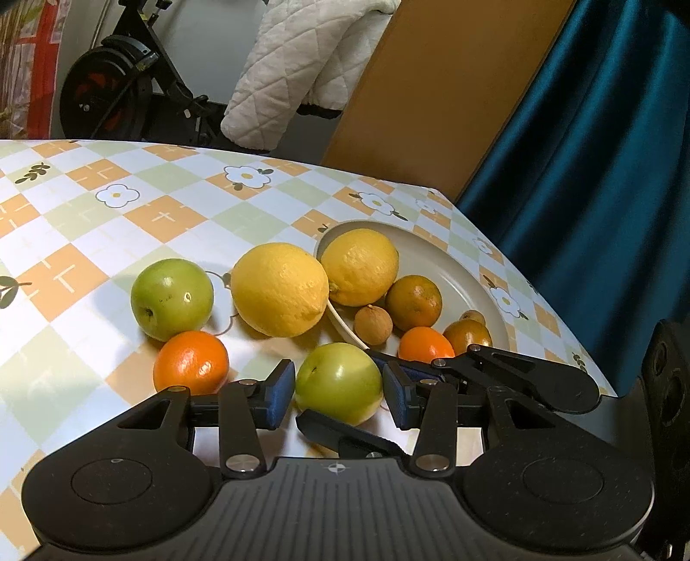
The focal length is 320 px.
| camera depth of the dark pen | dark pen not visible |
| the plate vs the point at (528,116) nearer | the plate |
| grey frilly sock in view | no |
